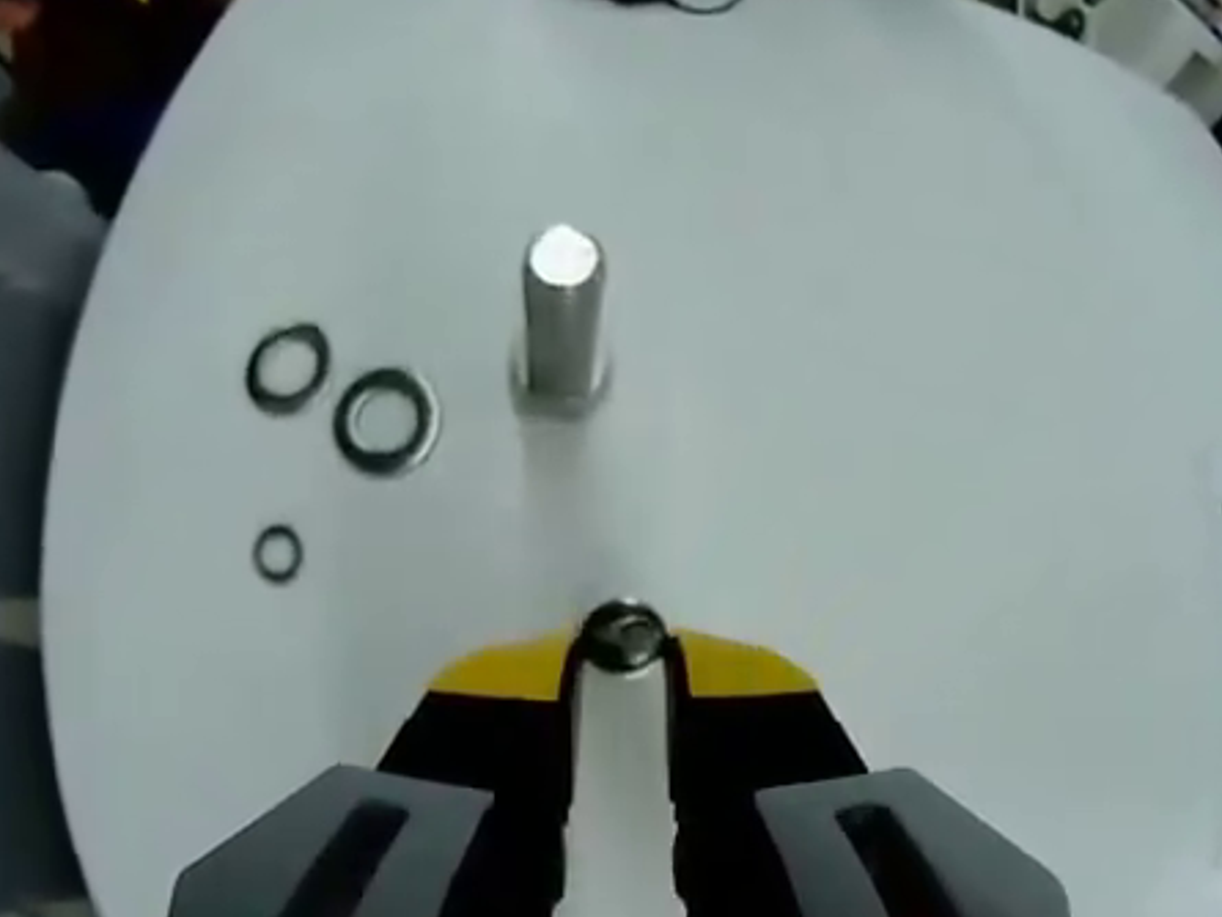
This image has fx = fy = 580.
Q1. The large upright bolt: how wide (millimeters)?
A1. 19 mm

Q2. How far is the small washer from where the picture was taken?
a. 280 mm
b. 188 mm
c. 126 mm
d. 84 mm
A2. c

